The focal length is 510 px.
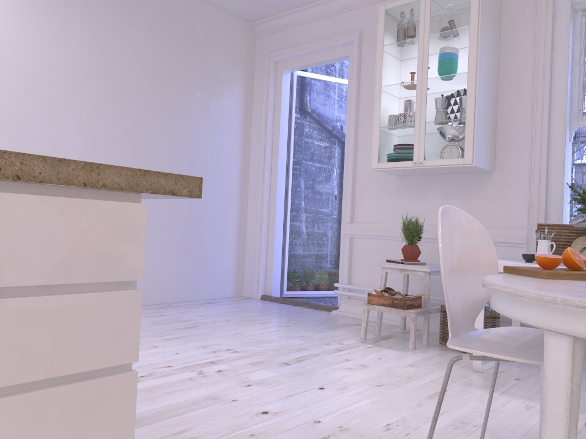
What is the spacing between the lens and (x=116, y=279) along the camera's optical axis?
928 millimetres

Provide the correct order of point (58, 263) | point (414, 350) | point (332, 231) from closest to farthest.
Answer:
point (58, 263) → point (414, 350) → point (332, 231)

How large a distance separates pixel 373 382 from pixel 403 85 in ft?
7.48

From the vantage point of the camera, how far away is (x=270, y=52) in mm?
5317

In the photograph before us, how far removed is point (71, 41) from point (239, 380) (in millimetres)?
3036

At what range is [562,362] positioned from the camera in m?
1.06

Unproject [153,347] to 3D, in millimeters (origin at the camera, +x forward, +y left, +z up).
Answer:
(3020, 829, -761)

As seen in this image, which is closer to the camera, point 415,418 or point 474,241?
point 474,241

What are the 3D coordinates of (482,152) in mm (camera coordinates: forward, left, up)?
(3562, -1332, 472)

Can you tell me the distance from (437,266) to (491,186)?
2.57 ft

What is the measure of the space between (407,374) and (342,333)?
1024mm

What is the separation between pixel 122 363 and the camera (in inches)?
37.1

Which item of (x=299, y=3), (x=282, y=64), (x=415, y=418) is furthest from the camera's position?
(x=282, y=64)

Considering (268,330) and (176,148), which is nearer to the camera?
(268,330)

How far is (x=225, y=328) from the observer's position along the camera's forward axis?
368cm

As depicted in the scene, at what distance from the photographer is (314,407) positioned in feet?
6.96

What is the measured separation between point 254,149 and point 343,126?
41.1 inches

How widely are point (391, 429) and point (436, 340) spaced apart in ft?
5.88

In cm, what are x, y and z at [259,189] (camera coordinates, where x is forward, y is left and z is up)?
(527, 35, 31)

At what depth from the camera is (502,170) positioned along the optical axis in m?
3.71

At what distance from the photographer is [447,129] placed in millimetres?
3582

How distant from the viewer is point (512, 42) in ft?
12.1

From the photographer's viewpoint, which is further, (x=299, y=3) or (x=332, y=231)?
(x=332, y=231)
